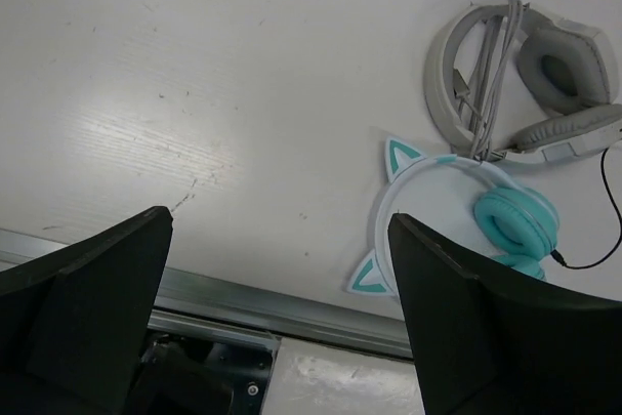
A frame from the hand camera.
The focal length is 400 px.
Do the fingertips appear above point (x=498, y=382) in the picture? yes
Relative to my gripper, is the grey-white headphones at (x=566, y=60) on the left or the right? right
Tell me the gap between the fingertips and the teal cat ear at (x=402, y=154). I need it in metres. 0.31
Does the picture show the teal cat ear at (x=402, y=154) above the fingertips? yes
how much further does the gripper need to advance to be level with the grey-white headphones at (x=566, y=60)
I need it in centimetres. 30
